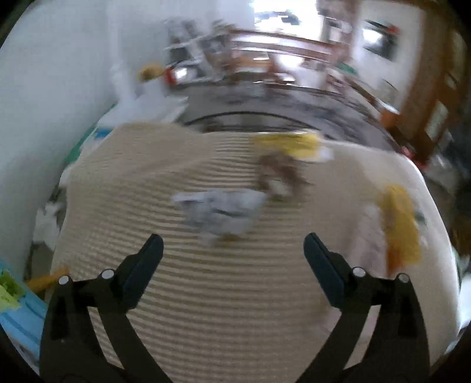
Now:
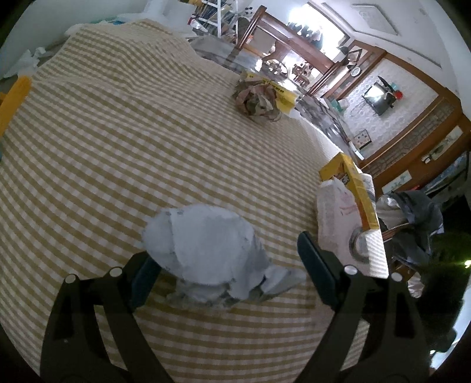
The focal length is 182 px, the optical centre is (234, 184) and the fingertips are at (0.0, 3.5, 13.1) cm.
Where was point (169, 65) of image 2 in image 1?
[177, 182]
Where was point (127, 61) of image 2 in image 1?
[136, 204]
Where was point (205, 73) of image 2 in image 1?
[219, 164]
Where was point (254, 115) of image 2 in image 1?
[285, 198]
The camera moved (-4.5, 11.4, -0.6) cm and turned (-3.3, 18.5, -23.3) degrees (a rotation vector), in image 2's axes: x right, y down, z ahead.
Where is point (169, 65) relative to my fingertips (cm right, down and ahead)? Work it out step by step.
Same point in image 1: (177, 182)
Lens distortion: too large to triangulate
Depth ≈ 22.0 cm
Right of the camera ≈ -9.9 cm
Down from the camera ≈ -18.2 cm
Offset = (right, down, depth) - fingertips = (-9.9, -18.2, 22.0) - (0.0, 3.5, 13.1) = (-9.9, -21.7, 8.9) cm
Would closing now pinch that exact spot? no
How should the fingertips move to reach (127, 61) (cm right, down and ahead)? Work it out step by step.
Same point in image 1: (136, 204)
Lens distortion: too large to triangulate
Depth ≈ 17.3 cm
Right of the camera ≈ -14.6 cm
Down from the camera ≈ -16.8 cm
Offset = (right, down, depth) - fingertips = (-14.6, -16.8, 17.3) - (0.0, 3.5, 13.1) = (-14.6, -20.3, 4.2) cm
Would closing now pinch that exact spot? no
